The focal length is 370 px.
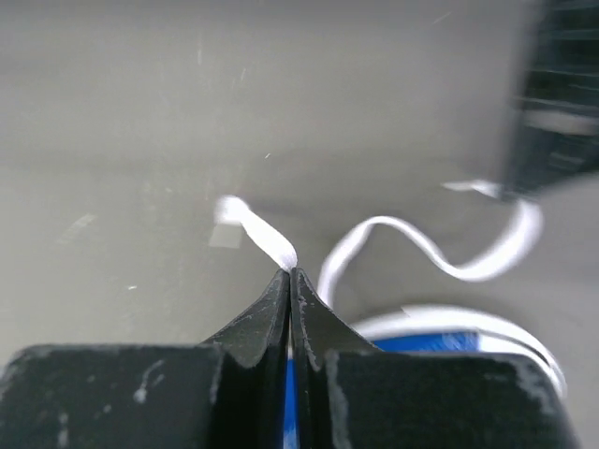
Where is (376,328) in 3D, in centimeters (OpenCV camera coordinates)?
(4.9, 6.4, 23.2)

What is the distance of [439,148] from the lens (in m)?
0.25

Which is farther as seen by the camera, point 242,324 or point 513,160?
point 513,160

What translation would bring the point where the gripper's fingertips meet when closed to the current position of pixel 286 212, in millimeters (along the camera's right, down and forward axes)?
(-5, -30, 96)

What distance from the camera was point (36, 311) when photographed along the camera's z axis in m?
0.23

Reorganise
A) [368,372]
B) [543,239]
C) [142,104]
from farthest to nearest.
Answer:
[543,239] > [142,104] > [368,372]

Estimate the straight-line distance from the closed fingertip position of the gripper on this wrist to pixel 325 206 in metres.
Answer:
0.11

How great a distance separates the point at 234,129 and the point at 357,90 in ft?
0.28

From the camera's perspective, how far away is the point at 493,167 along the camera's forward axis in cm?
25.6

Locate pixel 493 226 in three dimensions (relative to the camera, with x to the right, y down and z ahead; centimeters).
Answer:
(13.8, -0.1, 25.9)

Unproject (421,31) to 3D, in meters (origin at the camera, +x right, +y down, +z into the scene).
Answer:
(0.082, -0.132, 0.245)

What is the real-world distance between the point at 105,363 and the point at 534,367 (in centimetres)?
4.0

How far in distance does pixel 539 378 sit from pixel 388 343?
20.7 cm

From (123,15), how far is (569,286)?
359 millimetres

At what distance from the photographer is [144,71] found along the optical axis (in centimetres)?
23.1

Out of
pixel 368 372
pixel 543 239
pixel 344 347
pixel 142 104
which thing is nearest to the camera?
pixel 368 372

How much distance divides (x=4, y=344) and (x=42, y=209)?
0.301 feet

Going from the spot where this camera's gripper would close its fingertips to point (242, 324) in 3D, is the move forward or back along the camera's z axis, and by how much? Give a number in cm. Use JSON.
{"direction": "back", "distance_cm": 5.9}

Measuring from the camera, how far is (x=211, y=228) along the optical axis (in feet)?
0.79

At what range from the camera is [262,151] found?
241 millimetres

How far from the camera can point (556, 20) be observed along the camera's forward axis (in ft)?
0.44

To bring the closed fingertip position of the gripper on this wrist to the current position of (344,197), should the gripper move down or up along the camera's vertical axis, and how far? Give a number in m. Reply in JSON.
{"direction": "up", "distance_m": 0.040}

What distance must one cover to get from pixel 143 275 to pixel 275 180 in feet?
0.35

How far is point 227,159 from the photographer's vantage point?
239 mm

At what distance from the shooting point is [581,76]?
11.8cm

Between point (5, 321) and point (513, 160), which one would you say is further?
point (5, 321)

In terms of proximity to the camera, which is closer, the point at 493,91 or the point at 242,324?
the point at 242,324
